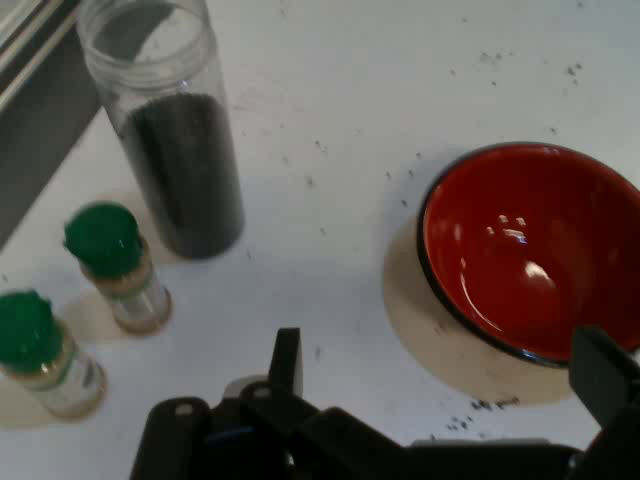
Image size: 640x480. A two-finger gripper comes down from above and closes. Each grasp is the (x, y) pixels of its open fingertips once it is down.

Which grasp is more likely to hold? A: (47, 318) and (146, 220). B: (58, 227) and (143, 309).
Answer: B

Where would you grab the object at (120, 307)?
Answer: [[56, 249], [165, 273]]

